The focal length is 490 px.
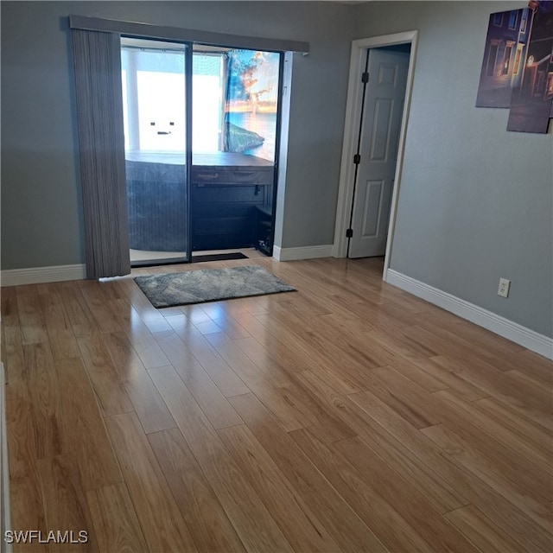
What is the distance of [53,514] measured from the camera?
5.76 ft

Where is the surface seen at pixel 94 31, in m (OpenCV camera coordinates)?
(-1.38, -1.85, 3.69)

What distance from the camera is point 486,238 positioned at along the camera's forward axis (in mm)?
3582

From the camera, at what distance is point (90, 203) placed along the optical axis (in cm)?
404

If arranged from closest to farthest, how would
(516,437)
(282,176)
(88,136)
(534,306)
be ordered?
(516,437) < (534,306) < (88,136) < (282,176)

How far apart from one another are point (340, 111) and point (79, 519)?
4.31 meters

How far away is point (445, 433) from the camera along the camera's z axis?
92.9 inches

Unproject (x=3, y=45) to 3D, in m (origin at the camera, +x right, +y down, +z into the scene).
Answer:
(-1.96, -1.66, 3.50)

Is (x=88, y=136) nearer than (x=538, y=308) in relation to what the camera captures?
No

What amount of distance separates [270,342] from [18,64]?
2.74 metres

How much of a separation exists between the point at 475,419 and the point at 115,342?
7.07ft

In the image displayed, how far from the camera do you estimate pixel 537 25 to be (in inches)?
123

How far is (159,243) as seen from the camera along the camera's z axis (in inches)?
187

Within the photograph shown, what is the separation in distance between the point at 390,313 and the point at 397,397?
1.28m

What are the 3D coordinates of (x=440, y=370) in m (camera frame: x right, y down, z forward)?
(1.00, 0.57, 2.98)

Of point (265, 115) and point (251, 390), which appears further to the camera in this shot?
point (265, 115)

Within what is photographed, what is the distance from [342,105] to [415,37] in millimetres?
1067

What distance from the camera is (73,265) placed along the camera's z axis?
4.16m

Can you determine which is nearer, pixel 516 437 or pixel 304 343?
pixel 516 437

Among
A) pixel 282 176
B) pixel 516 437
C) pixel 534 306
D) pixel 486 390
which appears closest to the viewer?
pixel 516 437

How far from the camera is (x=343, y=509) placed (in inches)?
73.3

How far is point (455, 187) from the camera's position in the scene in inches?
150

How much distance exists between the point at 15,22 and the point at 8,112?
0.63 m
